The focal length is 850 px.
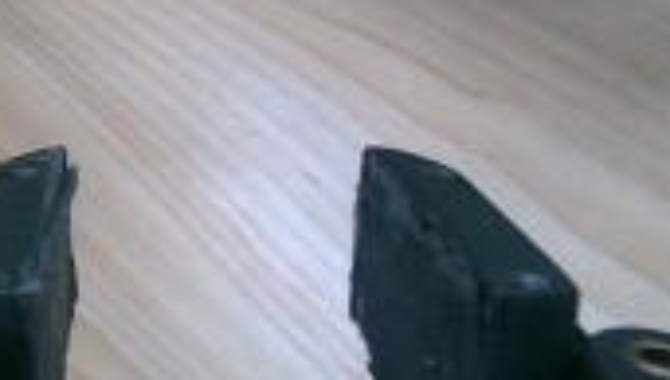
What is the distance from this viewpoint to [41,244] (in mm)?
77

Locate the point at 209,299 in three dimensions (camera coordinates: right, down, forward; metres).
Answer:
(-0.032, 0.028, 0.217)

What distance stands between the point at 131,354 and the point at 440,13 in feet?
0.428

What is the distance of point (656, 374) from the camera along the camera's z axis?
0.244 feet

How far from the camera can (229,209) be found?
0.230 meters

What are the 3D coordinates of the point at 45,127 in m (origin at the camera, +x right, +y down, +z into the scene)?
(-0.089, -0.019, 0.251)

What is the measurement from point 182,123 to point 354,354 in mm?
85

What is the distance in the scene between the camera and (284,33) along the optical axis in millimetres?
259

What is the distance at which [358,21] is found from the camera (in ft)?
0.847

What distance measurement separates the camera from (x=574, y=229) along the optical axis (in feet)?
0.713

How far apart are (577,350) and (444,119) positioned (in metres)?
0.161

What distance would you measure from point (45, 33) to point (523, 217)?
161mm

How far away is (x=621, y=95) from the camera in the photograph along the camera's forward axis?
235 millimetres

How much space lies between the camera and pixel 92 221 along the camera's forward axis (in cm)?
23.2

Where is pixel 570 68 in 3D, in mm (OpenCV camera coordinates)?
(59, -32, 241)

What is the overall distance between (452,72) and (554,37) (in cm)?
2.8

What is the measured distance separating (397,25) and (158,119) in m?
0.074

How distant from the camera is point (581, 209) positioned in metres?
0.220
